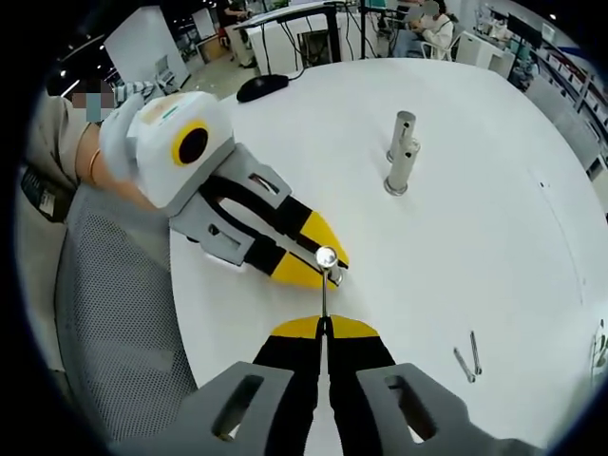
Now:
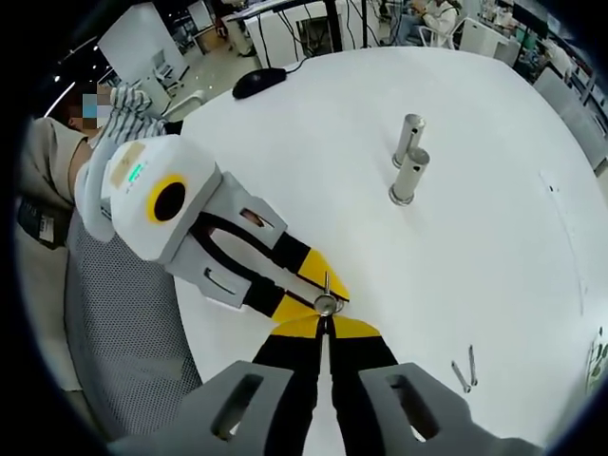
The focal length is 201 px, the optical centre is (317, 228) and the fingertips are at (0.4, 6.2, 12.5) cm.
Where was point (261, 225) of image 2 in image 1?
[267, 189]
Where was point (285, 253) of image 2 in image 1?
[288, 215]
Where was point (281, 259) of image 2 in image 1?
[283, 223]
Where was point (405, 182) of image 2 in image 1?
[398, 171]
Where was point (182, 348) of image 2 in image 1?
[172, 332]
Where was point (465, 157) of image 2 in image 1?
[455, 153]
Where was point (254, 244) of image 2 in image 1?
[257, 208]
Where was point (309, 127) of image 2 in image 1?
[309, 127]
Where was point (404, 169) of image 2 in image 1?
[396, 158]
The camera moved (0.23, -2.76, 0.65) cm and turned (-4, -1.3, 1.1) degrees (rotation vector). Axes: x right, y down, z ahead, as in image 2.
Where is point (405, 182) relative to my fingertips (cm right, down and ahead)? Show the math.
In image 1: (398, 171)
Lens distortion: too large to triangulate
Depth ≈ 16.0 cm
Right of the camera ≈ 7.7 cm
Down from the camera ≈ -4.0 cm
Offset = (right, down, depth) - fingertips = (7.7, -4.0, 16.0) - (0.4, 6.2, 12.5) = (7.3, -10.2, 3.5) cm
If I closed now, would that point be between the fingertips? no
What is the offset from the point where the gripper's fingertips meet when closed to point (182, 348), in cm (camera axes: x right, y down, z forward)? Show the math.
In image 1: (172, 332)
Lens distortion: too large to triangulate
Depth ≈ 19.2 cm
Right of the camera ≈ -18.4 cm
Down from the camera ≈ 16.4 cm
Offset = (right, down, depth) - fingertips = (-18.4, 16.4, 19.2) - (0.4, 6.2, 12.5) = (-18.8, 10.2, 6.7) cm
If I closed now, would that point be between the fingertips? no
